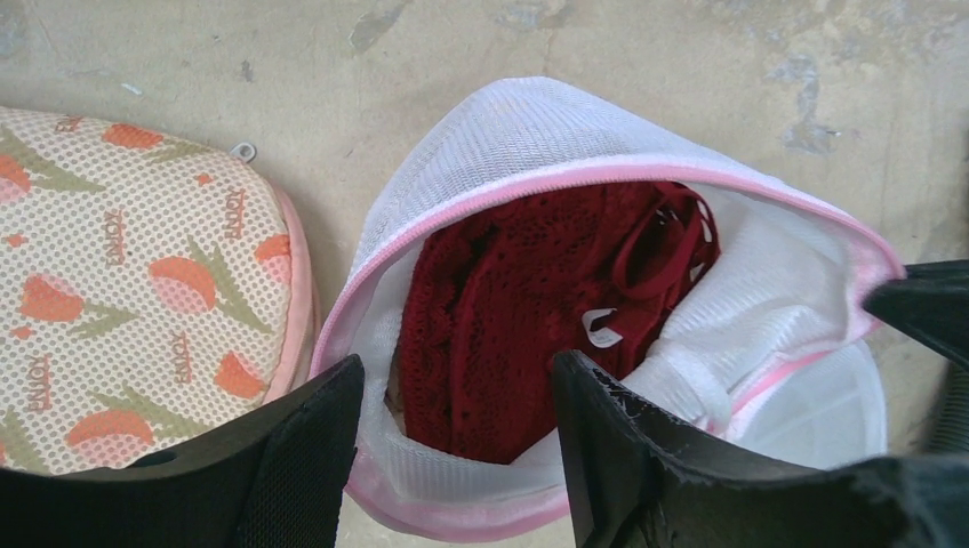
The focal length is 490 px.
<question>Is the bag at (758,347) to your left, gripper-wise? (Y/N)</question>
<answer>N</answer>
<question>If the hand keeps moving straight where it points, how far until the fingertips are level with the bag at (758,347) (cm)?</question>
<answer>2.1 centimetres</answer>
